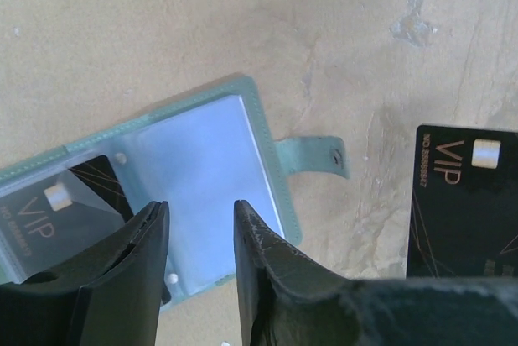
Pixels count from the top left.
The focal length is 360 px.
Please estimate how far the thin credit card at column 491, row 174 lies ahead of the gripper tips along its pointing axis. 7 millimeters
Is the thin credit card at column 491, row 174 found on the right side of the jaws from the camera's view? yes
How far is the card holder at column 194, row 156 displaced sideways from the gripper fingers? 5 millimeters to the left
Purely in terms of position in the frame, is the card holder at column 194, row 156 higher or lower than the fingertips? higher
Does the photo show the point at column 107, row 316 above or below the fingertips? below
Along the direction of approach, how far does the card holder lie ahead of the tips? 39 millimeters
